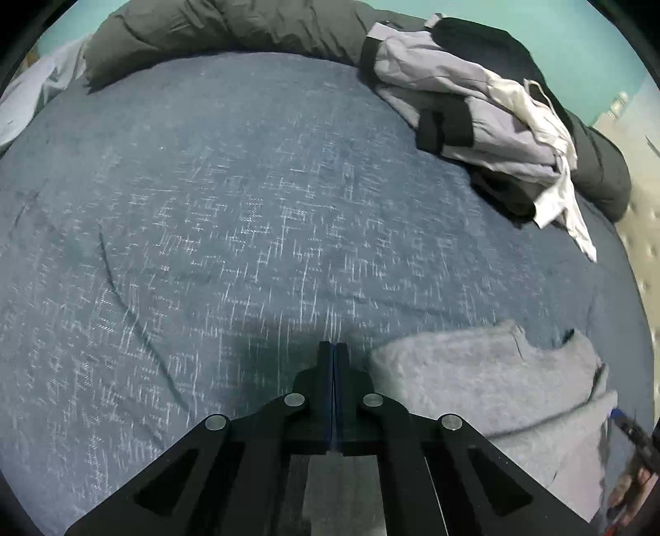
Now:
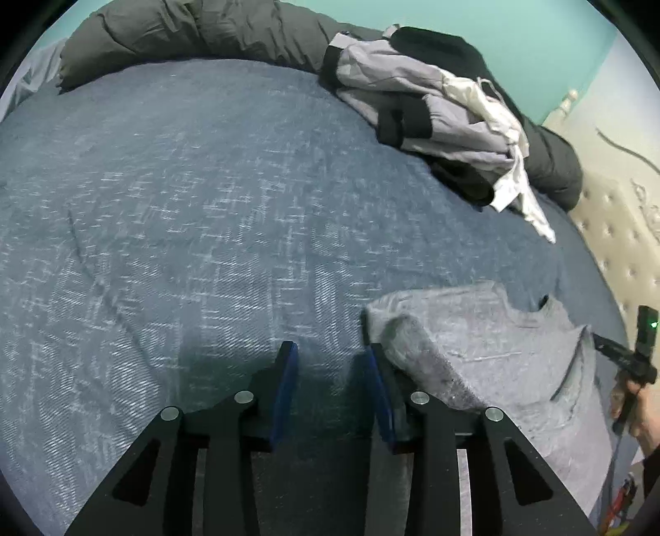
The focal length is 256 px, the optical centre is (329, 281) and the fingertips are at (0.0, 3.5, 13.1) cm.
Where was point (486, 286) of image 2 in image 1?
[503, 328]
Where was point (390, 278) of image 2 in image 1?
[401, 320]
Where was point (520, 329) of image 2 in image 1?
[534, 370]
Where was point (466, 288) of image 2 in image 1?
[480, 331]
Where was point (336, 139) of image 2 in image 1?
[369, 149]
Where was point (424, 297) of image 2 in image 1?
[432, 342]
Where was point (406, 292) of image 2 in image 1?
[413, 338]
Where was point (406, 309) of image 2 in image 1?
[409, 356]
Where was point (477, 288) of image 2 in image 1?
[492, 331]
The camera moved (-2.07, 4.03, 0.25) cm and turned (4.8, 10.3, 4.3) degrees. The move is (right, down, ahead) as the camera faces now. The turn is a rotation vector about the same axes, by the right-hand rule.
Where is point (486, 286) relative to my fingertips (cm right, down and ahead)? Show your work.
Match in image 1: (503, 328)
Lens distortion: too large to triangulate
Estimated depth ≈ 19.4 cm
Right of the camera ≈ 13.7 cm
Down from the camera ≈ 0.5 cm
From the fingertips = (right, down, depth) - fingertips = (13.7, 0.5, 19.4) - (0.0, 3.5, 13.1) = (13.7, -3.0, 6.3) cm
Would closing now pinch that exact spot? no
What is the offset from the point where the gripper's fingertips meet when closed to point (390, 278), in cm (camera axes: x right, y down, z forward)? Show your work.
Match in image 1: (401, 320)
Lens distortion: small
Without the rotation = (401, 320) rotated by (-4.8, -10.3, -4.3) degrees = (357, 337)
Shift in y = 337 - 278 = 59 px
Pixels from centre = 337 - 281 = 56 px
Depth = (focal length × move down - pixels from centre × move ahead) / shift = (256 × 4.03 - 56 × 0.25) / 59 = (1031.68 - 14) / 59 = 1017.68 / 59 = 17.2 cm
Right of the camera = (x - centre x) × depth / focal length = (390 - 329) × 17.2 / 256 = 4.1 cm
Down from the camera = (y - centre y) × depth / focal length = (278 - 281) × 17.2 / 256 = -0.2 cm
From the fingertips = (right, down, depth) - fingertips = (4.1, -0.2, 17.2) - (0.0, 3.5, 13.1) = (4.1, -3.7, 4.1) cm
Would closing now pinch that exact spot? no
